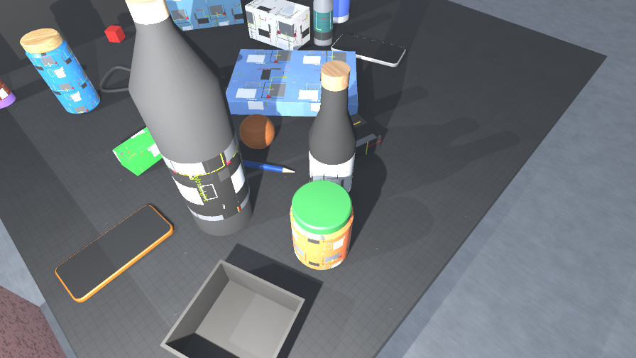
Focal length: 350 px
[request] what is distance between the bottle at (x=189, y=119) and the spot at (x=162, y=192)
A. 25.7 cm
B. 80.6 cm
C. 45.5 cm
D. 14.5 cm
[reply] A
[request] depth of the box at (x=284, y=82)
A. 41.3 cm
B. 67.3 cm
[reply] B
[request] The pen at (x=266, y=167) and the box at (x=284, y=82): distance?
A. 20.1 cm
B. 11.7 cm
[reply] A
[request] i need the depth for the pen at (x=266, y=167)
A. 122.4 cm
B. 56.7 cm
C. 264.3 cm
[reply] B
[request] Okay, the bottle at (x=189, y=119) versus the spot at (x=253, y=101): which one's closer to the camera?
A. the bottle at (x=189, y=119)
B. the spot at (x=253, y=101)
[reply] A
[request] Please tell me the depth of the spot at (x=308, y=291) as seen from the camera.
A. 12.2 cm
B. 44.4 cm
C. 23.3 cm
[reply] B
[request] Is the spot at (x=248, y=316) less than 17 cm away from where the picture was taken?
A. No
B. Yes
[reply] A
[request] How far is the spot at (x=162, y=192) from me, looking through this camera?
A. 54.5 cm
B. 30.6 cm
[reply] A
